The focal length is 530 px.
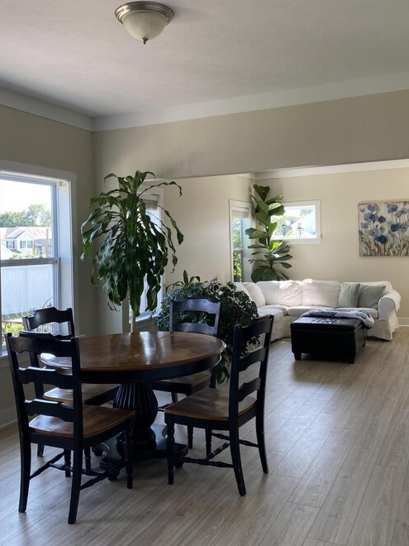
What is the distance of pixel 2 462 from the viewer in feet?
11.6

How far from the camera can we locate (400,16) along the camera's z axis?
2.88 m

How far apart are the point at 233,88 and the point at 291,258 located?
504 centimetres

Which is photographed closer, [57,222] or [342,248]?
[57,222]

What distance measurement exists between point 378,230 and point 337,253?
2.49 ft

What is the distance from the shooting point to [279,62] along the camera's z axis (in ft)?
11.9

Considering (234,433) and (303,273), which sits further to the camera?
(303,273)

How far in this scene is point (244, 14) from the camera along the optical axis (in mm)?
2828

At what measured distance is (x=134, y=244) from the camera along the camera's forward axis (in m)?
4.45

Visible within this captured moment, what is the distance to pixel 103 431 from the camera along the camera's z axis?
111 inches

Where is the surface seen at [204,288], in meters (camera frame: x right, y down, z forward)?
(0.00, 0.14, 5.07)

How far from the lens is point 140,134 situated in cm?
501

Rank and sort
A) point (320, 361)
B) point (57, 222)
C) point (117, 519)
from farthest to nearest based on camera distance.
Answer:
point (320, 361) → point (57, 222) → point (117, 519)

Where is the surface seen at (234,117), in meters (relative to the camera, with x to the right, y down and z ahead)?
(0.26, -1.37, 4.57)

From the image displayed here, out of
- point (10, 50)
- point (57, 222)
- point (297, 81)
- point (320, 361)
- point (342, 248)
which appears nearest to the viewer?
point (10, 50)

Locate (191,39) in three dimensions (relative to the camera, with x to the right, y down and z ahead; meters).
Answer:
(-0.08, -1.45, 3.19)

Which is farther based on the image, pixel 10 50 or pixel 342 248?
pixel 342 248

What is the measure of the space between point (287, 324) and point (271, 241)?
1728mm

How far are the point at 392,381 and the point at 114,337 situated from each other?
2.97 m

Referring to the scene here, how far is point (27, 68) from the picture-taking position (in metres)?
3.73

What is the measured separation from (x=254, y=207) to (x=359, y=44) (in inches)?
227

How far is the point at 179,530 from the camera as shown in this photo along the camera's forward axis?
2.65 m

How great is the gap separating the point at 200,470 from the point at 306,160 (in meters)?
2.51
